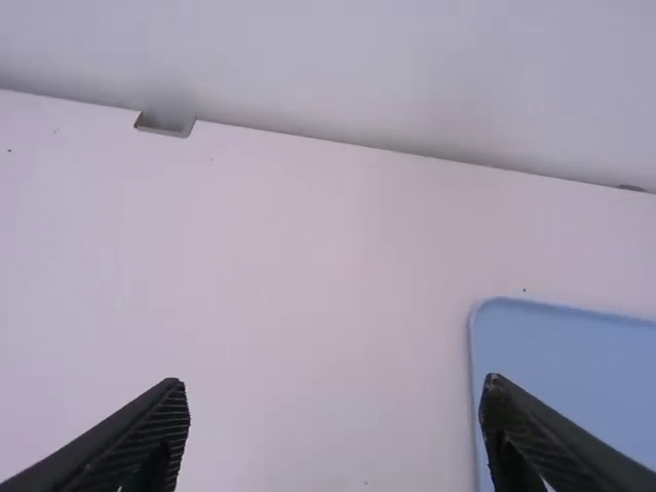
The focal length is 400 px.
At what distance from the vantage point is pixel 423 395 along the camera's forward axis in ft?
1.096

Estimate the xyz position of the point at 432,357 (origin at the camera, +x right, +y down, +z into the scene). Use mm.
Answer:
(92, 99, 352)

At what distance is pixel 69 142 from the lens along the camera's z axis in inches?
17.47

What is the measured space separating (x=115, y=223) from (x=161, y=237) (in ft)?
0.162

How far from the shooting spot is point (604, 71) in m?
0.390

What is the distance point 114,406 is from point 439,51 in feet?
1.415

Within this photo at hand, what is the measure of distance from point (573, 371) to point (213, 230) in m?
0.359

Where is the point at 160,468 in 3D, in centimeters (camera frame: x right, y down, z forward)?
(-3.5, 4.6, 8.2)

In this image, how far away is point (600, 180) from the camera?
0.502 m

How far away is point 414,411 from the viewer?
327mm

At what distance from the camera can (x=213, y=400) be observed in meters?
0.317

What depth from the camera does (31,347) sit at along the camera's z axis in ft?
1.067

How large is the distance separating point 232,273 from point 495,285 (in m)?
0.257

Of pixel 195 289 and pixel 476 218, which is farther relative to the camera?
pixel 476 218

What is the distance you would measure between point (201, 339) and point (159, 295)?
0.058 metres

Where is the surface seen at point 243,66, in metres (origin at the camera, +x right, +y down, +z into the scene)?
(-0.092, -0.197, 0.441)

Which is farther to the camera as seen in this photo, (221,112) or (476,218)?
(221,112)

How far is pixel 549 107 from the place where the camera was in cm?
43.0

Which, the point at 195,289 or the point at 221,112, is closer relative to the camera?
the point at 195,289

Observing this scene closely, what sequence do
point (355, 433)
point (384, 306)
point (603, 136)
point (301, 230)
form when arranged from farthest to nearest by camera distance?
point (603, 136) → point (301, 230) → point (384, 306) → point (355, 433)

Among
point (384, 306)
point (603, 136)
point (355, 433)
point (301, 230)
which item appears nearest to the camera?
point (355, 433)

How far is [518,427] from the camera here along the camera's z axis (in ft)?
0.245

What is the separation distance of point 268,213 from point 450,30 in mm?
249
